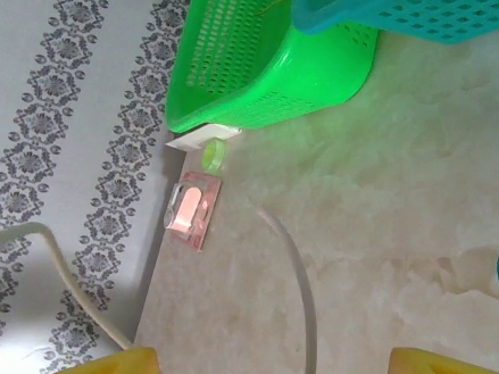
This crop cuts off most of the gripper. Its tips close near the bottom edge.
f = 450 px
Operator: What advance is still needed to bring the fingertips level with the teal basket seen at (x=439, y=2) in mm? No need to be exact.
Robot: Along the tool axis, the teal basket seen at (x=439, y=2) sits beyond the tool tip by 186 millimeters.
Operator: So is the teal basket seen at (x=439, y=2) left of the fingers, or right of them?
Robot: The lateral correction needed for the teal basket seen at (x=439, y=2) is to the right.
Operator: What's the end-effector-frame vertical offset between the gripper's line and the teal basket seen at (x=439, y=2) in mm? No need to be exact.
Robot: According to the wrist camera, the teal basket seen at (x=439, y=2) sits relative to the claw's center line at 65 millimeters up.
